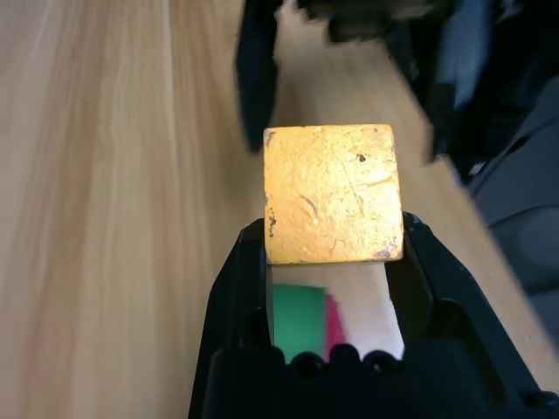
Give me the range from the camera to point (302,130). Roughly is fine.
~4 in

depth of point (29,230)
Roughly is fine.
~11 in

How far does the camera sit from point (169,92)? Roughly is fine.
~14 in

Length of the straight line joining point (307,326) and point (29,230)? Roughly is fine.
~10 in

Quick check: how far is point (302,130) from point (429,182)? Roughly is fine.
~8 in

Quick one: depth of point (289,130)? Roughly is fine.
~4 in

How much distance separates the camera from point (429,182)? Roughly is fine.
~11 in

